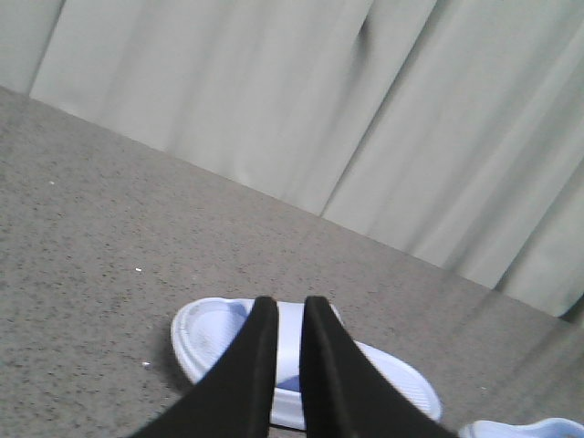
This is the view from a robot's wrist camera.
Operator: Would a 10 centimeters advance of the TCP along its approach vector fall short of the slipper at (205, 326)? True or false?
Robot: true
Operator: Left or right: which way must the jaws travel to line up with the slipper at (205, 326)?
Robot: The slipper at (205, 326)? left.
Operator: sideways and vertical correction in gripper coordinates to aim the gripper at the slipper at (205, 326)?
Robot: Move the gripper 6.1 centimeters left and 13.0 centimeters down.
